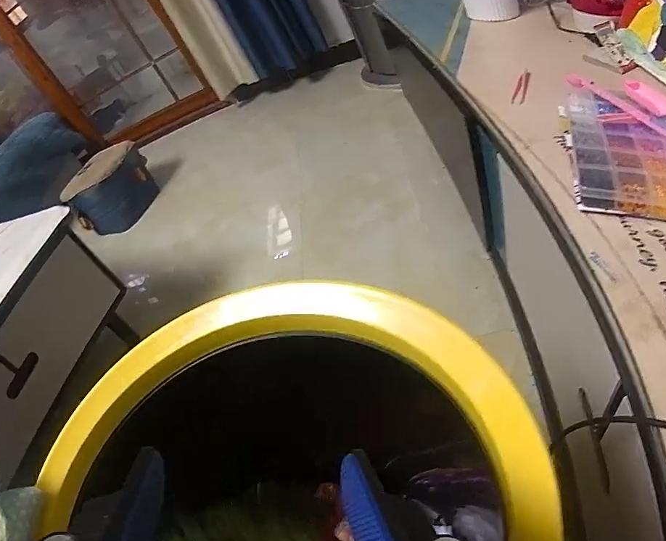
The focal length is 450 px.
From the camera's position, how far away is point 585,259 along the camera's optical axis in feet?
0.949

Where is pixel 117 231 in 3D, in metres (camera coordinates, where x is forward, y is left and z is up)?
(1.500, 0.777, 0.165)

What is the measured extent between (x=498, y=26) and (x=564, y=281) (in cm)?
48.9

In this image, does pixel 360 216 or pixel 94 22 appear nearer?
pixel 360 216

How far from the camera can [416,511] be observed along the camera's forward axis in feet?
0.278

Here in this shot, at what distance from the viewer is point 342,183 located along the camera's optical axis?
1.234 m

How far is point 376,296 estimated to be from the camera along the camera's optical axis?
0.693 feet

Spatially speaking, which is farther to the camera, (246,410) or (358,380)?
(246,410)

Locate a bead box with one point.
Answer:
(641, 159)

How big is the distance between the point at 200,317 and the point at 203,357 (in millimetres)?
24

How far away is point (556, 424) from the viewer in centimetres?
46.9

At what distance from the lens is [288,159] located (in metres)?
1.428

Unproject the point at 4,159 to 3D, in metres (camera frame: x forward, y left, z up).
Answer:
(1.547, 1.404, 0.571)

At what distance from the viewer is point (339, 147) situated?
1374mm

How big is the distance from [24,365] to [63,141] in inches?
65.57

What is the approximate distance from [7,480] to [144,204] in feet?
3.684

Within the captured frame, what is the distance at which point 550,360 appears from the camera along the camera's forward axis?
0.479 meters

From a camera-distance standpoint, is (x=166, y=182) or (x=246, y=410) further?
(x=166, y=182)
